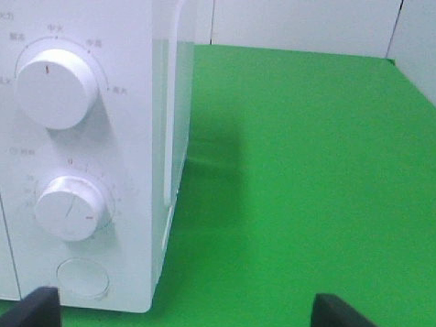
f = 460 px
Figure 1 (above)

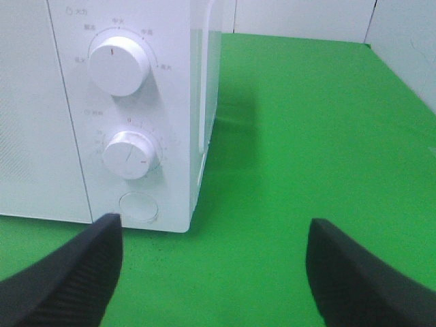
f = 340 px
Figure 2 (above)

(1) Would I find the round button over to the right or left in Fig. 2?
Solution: Left
